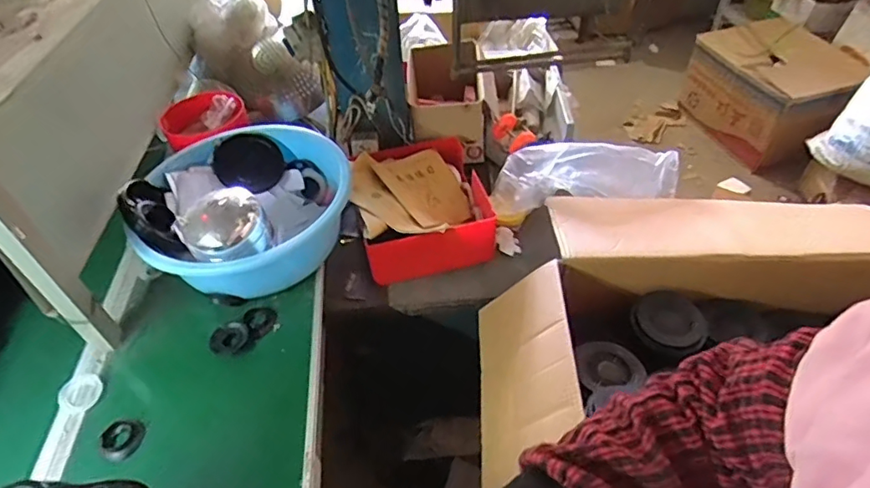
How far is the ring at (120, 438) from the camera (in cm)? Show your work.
Edges: (99, 437), (144, 437)
Real span ~ 6.6 cm
Span in pixels = 144 - 99 = 45 px
Focal length ~ 540 px
Distance from the camera = focal length * real span / span in pixels = 540 * 6.6 / 45 = 79.2 cm
